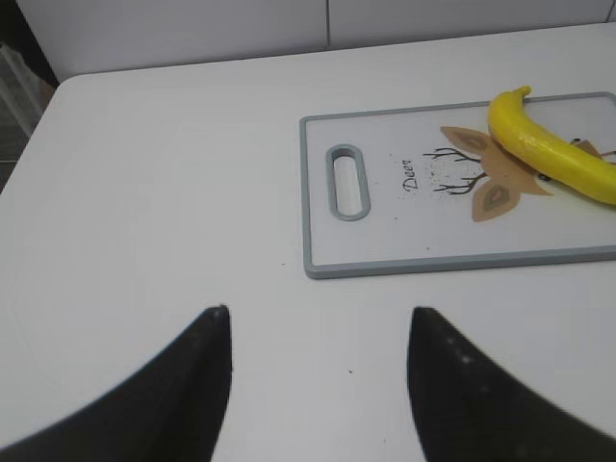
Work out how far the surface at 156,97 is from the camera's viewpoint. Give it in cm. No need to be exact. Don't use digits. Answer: Sixty-three centimetres.
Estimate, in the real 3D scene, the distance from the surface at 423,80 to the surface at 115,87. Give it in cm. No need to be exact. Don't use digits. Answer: Forty-two centimetres.
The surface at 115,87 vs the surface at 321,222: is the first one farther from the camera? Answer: Yes.
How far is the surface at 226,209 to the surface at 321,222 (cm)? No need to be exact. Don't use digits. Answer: Ten centimetres.
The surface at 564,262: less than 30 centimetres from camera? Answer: No.
